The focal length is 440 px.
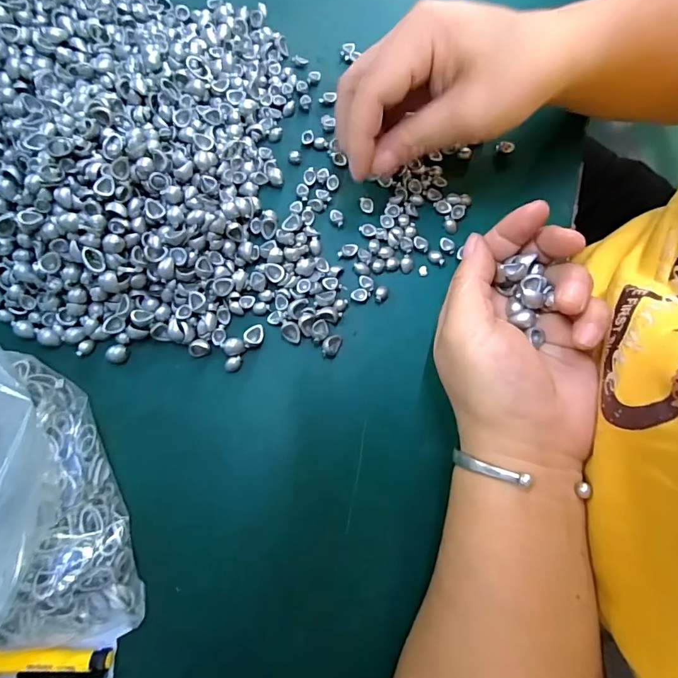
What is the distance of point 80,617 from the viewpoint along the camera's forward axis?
0.673 feet

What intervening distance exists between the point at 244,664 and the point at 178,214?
0.228 metres

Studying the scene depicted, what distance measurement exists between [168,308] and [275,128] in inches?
5.29

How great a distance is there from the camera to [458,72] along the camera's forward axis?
195 millimetres

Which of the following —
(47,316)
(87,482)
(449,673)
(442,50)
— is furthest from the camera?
(47,316)

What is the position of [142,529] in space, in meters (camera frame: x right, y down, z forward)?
(-0.099, 0.095, 0.223)

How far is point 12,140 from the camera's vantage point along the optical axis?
236 mm

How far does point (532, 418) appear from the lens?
0.607 feet

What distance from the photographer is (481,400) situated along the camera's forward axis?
189 millimetres

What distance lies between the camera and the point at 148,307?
24.0 centimetres

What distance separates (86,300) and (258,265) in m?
0.096

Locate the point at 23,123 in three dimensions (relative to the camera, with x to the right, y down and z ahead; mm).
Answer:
(-177, -121, 233)

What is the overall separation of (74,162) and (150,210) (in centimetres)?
4.7

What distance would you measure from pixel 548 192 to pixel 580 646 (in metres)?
0.237

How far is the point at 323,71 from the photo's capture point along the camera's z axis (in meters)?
0.288

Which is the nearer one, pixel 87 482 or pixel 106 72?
pixel 87 482

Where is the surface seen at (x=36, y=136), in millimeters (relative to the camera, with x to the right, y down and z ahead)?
(-165, -111, 228)

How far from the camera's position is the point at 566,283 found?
0.201m

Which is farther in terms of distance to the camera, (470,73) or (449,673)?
(470,73)

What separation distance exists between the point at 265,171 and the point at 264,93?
0.197 ft

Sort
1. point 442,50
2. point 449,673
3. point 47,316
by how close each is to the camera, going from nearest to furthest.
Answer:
1. point 449,673
2. point 442,50
3. point 47,316

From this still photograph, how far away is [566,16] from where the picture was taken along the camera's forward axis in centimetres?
20.1

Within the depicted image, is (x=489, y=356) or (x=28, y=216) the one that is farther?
(x=28, y=216)
